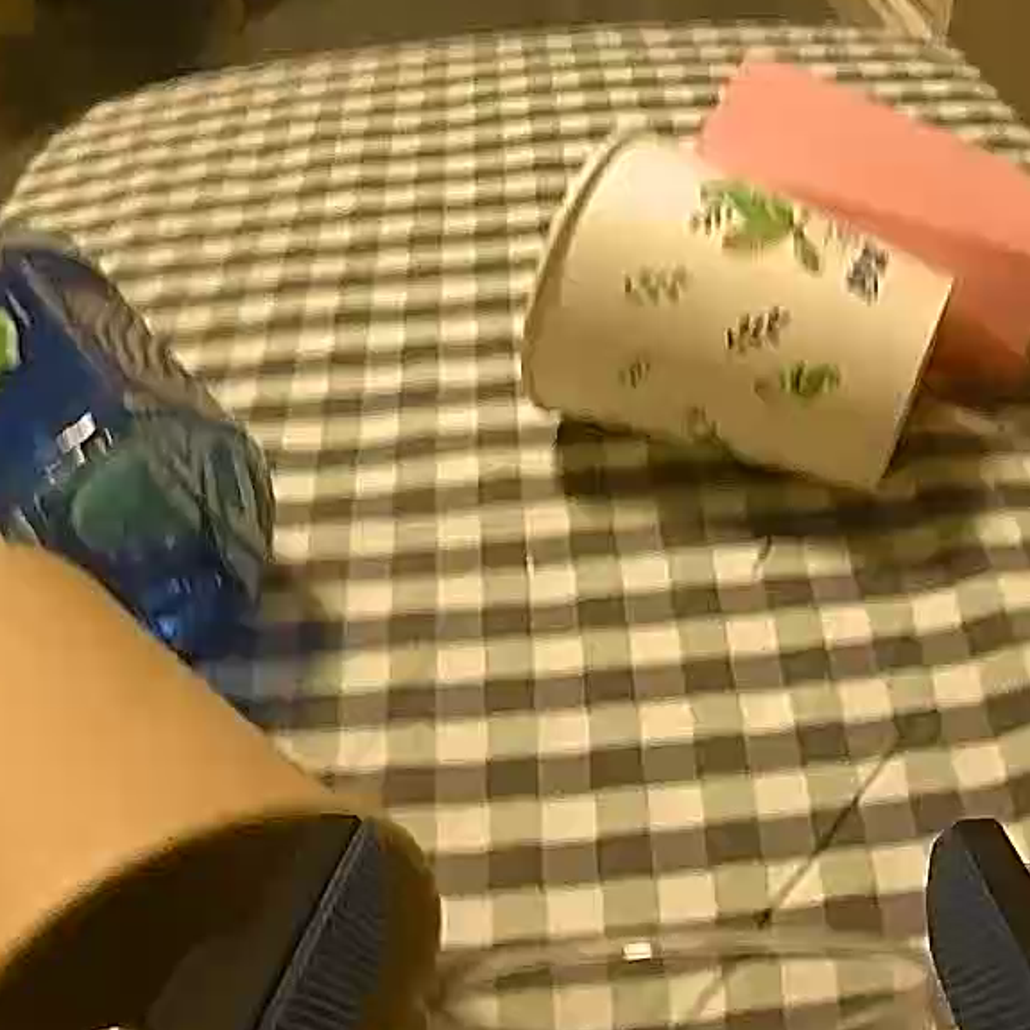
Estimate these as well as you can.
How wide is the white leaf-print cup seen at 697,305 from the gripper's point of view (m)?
0.057 metres.
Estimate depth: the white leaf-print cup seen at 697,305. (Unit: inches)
8.7 inches.
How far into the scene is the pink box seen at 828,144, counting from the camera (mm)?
253 millimetres.
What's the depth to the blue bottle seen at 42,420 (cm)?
18.4 centimetres.
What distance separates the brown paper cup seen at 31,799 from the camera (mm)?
113 millimetres.
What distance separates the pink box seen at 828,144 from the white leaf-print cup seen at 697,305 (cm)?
6.8 centimetres.
